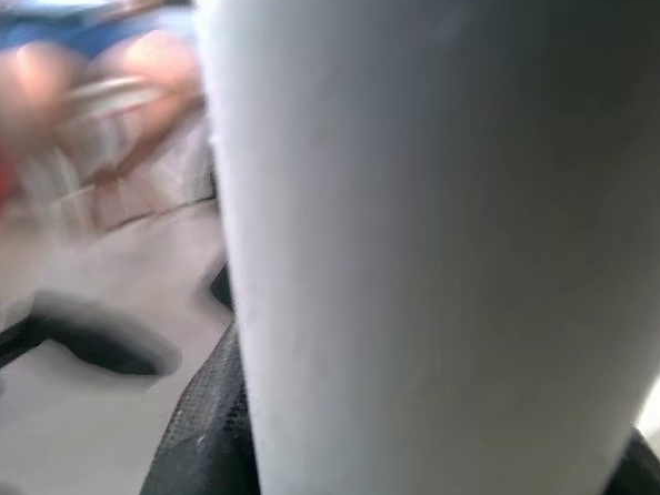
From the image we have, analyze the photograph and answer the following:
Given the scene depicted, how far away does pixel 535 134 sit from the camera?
0.04m

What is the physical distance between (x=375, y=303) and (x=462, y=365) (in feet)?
0.04

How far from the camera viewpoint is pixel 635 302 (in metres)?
0.05

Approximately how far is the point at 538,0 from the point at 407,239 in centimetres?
2.4

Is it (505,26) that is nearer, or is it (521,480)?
(505,26)

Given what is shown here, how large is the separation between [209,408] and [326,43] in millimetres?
52

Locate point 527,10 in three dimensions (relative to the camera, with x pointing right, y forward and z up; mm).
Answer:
(17, 37, 20)

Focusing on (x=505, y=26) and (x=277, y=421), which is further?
(x=277, y=421)

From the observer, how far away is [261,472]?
6.6 cm

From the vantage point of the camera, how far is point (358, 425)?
57 millimetres

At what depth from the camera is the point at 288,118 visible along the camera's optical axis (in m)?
0.05

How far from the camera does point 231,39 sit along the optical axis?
0.05 m

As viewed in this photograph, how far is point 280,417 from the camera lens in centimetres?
6.2

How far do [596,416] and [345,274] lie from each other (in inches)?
1.51

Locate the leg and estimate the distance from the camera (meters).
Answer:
(427, 244), 0.045 meters

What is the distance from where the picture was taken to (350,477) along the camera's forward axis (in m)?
0.06

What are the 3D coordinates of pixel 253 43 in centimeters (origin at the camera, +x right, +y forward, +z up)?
(-0.8, 4.6, 2.1)
